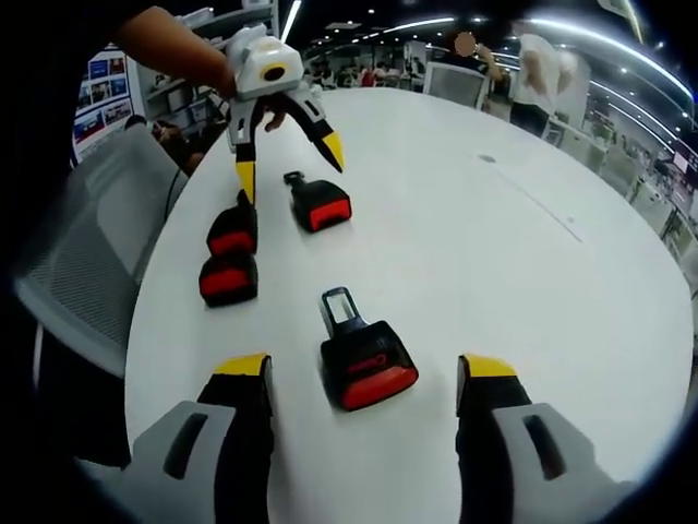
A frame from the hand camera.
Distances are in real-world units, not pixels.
From the spot at (x=459, y=222) to the spot at (x=354, y=349) it is 21 centimetres.
The vector from the spot at (x=502, y=234) to the spot at (x=349, y=238) has a length of 19 centimetres.
Between the spot at (x=349, y=238) and the spot at (x=426, y=97), the greater distance from the camera belongs to the spot at (x=426, y=97).
The range from the camera to the spot at (x=502, y=234) is 24 centimetres.
From the lens, the spot at (x=354, y=349) is about 13 centimetres away.
Seen from the camera, the spot at (x=459, y=222) lies at a depth of 26 centimetres.
